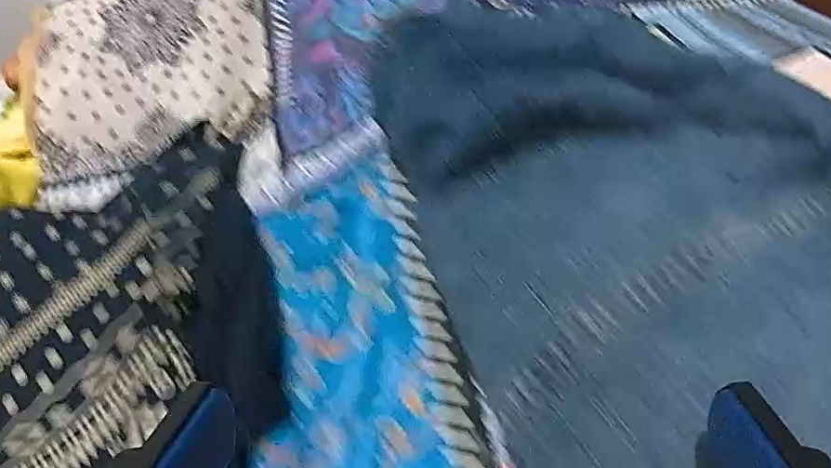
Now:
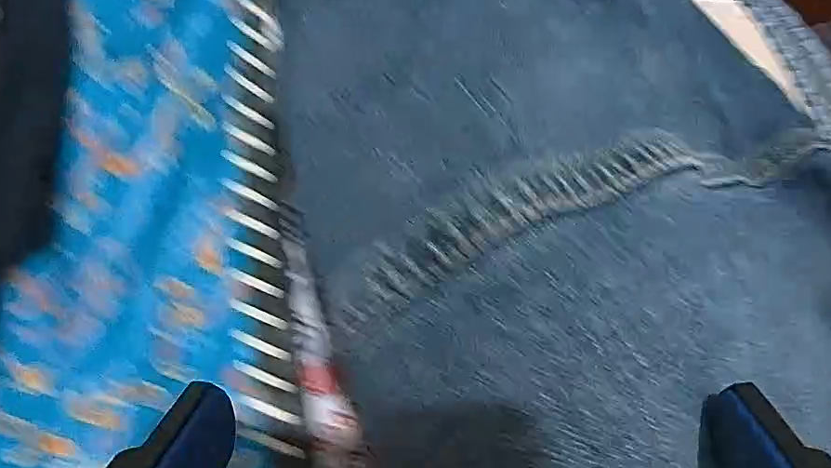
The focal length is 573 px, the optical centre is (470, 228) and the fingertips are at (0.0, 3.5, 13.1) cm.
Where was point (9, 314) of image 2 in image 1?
out of view
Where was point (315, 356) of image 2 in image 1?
[504, 460]
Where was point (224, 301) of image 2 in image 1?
[430, 432]
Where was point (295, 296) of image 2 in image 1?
[483, 420]
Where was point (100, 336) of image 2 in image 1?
out of view
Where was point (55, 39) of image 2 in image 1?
[252, 264]
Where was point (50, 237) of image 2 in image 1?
[287, 413]
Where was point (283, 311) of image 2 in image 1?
[474, 431]
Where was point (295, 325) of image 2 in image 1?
[485, 439]
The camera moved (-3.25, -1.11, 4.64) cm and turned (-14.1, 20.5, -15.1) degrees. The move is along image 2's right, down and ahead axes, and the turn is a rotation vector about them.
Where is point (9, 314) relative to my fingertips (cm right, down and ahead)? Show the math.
In image 1: out of view, so can't triangulate
Estimated depth ≈ 15.6 cm
Right of the camera ≈ -16.7 cm
Down from the camera ≈ 3.1 cm
From the fingertips = (right, down, depth) - fingertips = (-16.7, 3.1, 15.6) - (0.0, 3.5, 13.1) = (-16.7, -0.4, 2.5) cm
Is that point where the fingertips would close? no
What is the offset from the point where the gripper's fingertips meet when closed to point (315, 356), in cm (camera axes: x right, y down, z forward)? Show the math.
In image 1: (504, 460)
Lens distortion: too large to triangulate
Estimated depth ≈ 16.6 cm
Right of the camera ≈ -4.7 cm
Down from the camera ≈ 3.9 cm
From the fingertips = (right, down, depth) - fingertips = (-4.7, 3.9, 16.6) - (0.0, 3.5, 13.1) = (-4.7, 0.4, 3.5) cm
Is that point where the fingertips would close? no
